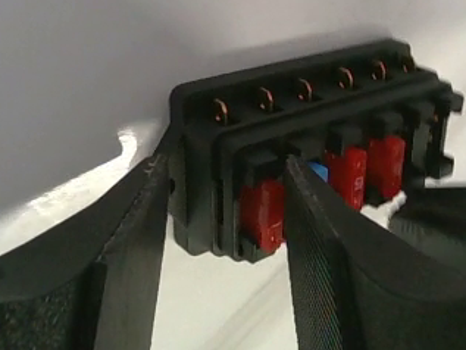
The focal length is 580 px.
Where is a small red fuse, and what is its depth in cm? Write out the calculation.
Pixel: (387, 153)
Endpoints: (386, 137), (386, 199)
Size in the image = 199 - 137 = 62 px
Actual size ~ 1.9 cm
Depth = focal length * actual size / size in the image = 580 * 1.9 / 62 = 17.8 cm
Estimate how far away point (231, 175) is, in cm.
14.6
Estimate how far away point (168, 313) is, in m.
0.185
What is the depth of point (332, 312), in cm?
7.6
